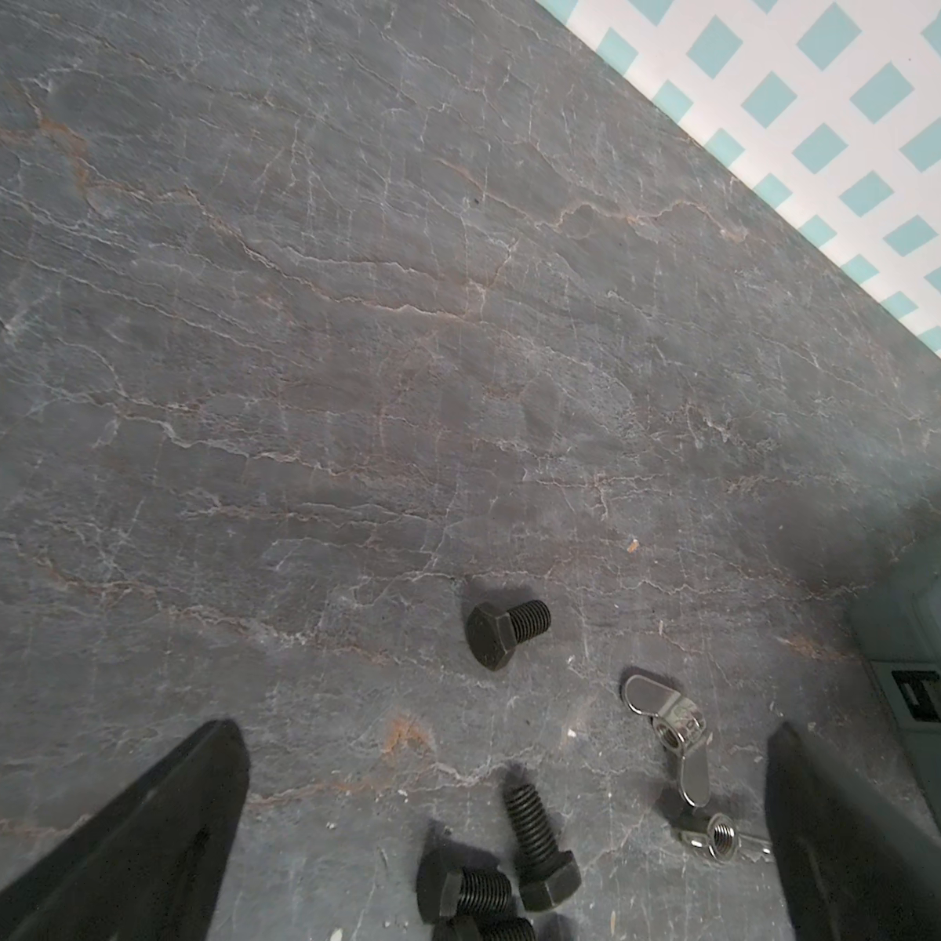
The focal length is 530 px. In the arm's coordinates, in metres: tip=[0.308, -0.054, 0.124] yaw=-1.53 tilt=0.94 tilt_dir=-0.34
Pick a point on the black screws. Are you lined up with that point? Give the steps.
Black screws: at (538, 848)
Going straight down, the gripper lands at: (348, 719)
Offset right in the image ≈ 0.069 m
Offset up in the image ≈ -0.042 m
Image right, in the arm's axes = (cos(yaw), sin(yaw)) = (cos(-1.53), sin(-1.53)) = (0.041, -0.999)
Image up, in the arm's axes = (-sin(yaw), cos(yaw)) = (0.999, 0.041)
Move = offset right × image right + offset up × image up = 0.069 × (0.041, -0.999) + (-0.042) × (0.999, 0.041) = (-0.039, -0.071) m
Target = tip + move = (0.308, -0.054) + (-0.039, -0.071) = (0.269, -0.125) m
Distance to move = √((-0.039)² + (-0.071)²) = 0.081 m
Lined up (within 0.02 m)? 0.081 ≥ 0.02, so no
